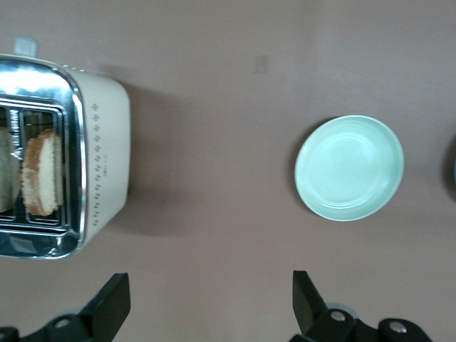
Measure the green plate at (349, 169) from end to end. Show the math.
Actual span ≈ 20.1 cm
Edges: (295, 168), (403, 168)
Apparent span = 403 − 295 = 108 px
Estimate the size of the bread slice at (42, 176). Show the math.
Actual span ≈ 9.4 cm
Edges: (42, 132), (42, 215)
Apparent span = 215 − 132 = 83 px
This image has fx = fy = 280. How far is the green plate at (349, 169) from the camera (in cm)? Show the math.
Distance = focal length × actual span ÷ apparent span = 280 × 20.1 ÷ 108 = 52.1 cm
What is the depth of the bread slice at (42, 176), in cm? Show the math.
Distance = focal length × actual span ÷ apparent span = 280 × 9.4 ÷ 83 = 31.7 cm
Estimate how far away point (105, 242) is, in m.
0.546
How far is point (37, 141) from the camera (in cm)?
29.5
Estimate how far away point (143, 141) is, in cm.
50.1
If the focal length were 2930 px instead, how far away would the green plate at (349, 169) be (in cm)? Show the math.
Distance = focal length × actual span ÷ apparent span = 2930 × 20.1 ÷ 108 = 545.3 cm
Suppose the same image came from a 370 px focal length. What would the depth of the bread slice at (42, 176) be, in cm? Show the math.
Distance = focal length × actual span ÷ apparent span = 370 × 9.4 ÷ 83 = 41.9 cm
